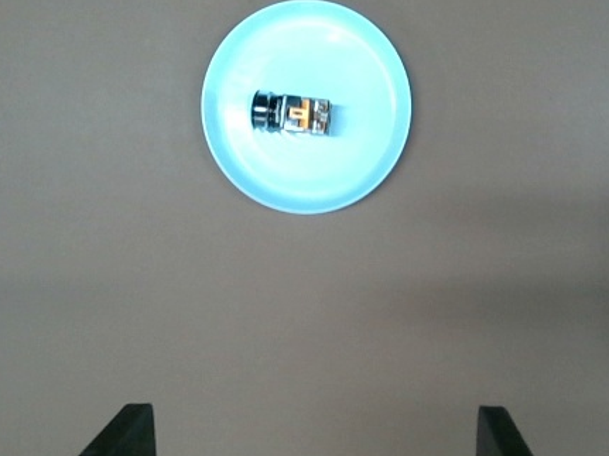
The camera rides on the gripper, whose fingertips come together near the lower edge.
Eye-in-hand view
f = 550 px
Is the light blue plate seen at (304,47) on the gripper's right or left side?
Confirmed: left.
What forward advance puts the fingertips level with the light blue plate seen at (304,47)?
Close to 341 mm.
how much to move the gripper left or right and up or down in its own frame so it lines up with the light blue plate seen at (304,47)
Move the gripper 31 mm to the left and 195 mm up.
